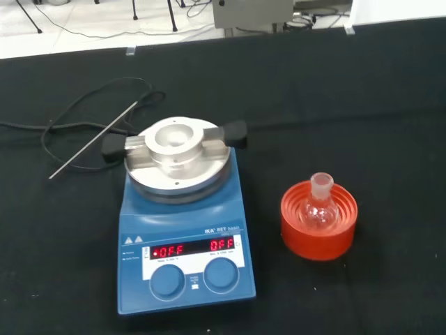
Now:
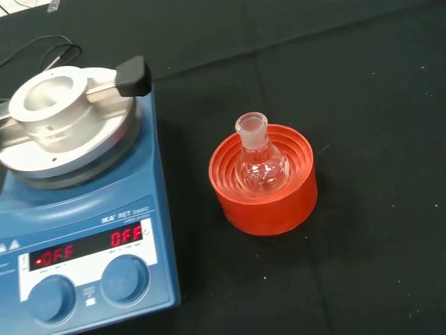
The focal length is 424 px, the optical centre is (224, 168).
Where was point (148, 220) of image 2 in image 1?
[239, 235]
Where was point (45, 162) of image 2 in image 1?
[169, 184]
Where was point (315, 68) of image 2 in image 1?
[350, 143]
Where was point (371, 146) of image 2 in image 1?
[391, 208]
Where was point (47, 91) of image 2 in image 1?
[170, 133]
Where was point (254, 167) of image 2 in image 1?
[315, 210]
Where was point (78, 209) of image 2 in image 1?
[186, 220]
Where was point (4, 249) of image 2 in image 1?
[130, 241]
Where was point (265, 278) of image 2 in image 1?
[315, 288]
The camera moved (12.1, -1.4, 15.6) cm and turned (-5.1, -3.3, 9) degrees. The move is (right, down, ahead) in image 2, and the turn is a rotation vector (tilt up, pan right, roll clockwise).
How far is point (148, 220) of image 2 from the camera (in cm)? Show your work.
Match in image 1: (239, 235)
Lens distortion: small
Without the rotation = (239, 235) rotated by (5.1, 3.3, -9) degrees = (270, 192)
Shift in x = 270 - 148 = 122 px
Pixels from centre = 270 - 224 = 46 px
Depth = (focal length * move right - pixels from centre * move ahead) / shift = (424 * 12.1 - 46 * 15.6) / 122 = (5130.4 - 717.6) / 122 = 4412.8 / 122 = 36.2 cm
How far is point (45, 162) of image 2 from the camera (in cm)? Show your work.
Match in image 1: (169, 184)
Lens distortion: small
Without the rotation = (169, 184) rotated by (5.1, 3.3, -9) degrees = (194, 153)
Shift in x = 194 - 45 = 149 px
Pixels from centre = 194 - 224 = -30 px
Depth = (focal length * move right - pixels from centre * move ahead) / shift = (424 * 12.1 - (-30) * 15.6) / 149 = (5130.4 - (-468)) / 149 = 5598.4 / 149 = 37.6 cm
